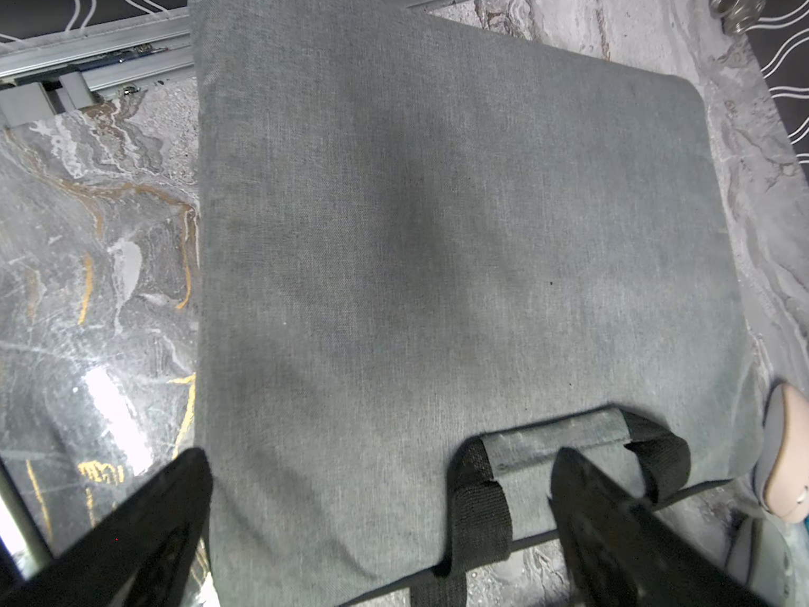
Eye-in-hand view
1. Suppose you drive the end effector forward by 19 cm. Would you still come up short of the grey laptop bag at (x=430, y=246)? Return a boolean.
False
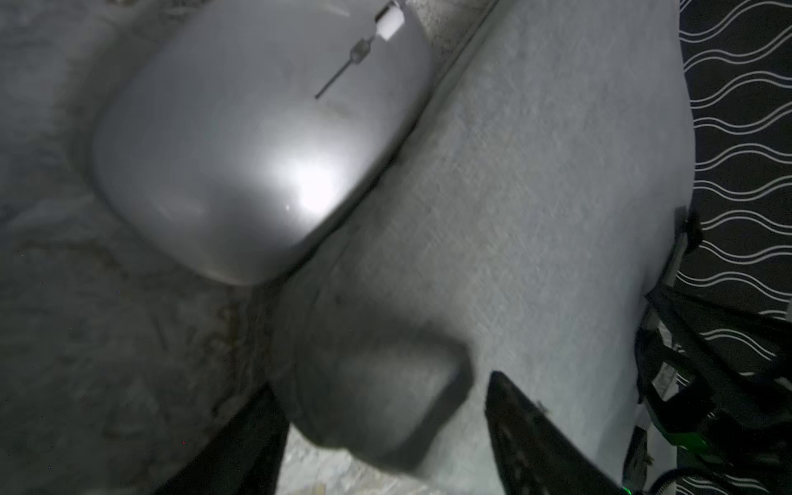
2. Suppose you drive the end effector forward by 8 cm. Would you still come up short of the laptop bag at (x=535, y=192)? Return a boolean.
False
